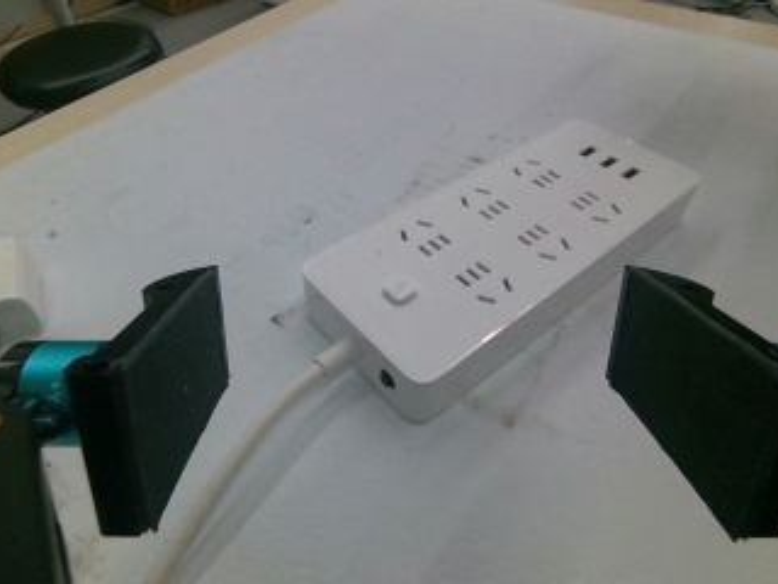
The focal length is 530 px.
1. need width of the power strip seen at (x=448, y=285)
Around 3.5 inches
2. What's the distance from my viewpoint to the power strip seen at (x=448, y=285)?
Around 9.2 inches
